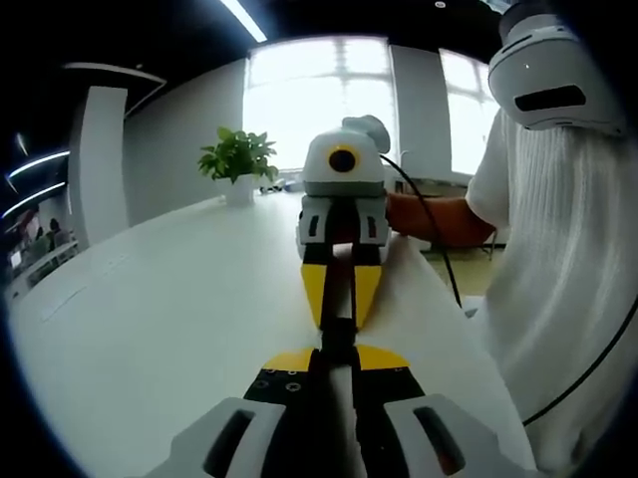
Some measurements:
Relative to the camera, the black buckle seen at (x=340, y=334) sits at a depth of 13.7cm.
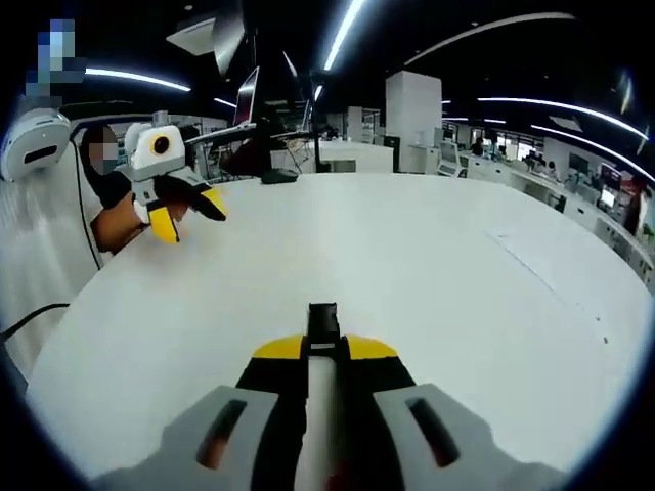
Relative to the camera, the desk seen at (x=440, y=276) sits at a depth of 18.9cm.
